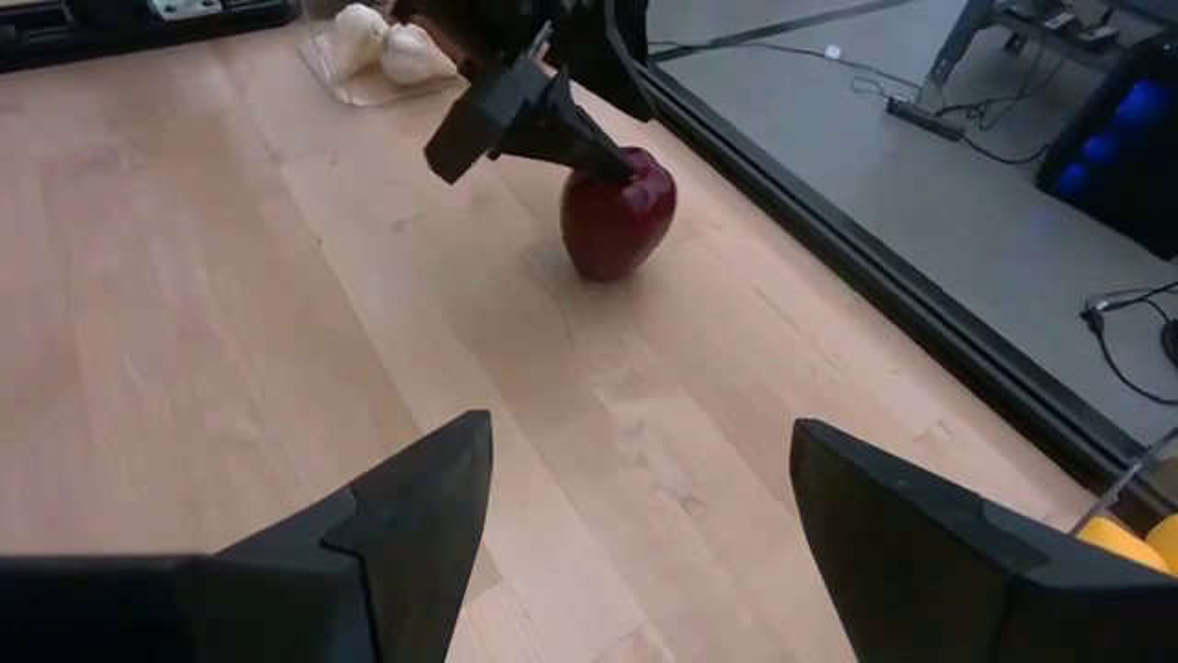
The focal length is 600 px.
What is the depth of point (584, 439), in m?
0.326
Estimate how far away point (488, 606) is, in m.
0.268
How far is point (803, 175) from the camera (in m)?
1.932
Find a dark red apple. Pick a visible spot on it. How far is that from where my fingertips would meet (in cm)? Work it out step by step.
Where the fingertips would meet: at (653, 435), depth ≈ 10.9 cm
Dark red apple: at (615, 212), depth ≈ 34.5 cm
Ahead = object depth - fingertip depth = 34.5 - 10.9 = 23.6 cm
Right of the fingertips ≈ 0.1 cm
Down from the fingertips ≈ -8.8 cm
Straight-line distance = sqrt(ahead^2 + right^2 + down^2) = sqrt(23.6^2 + 0.1^2 + (-8.8)^2) = 25.2 cm
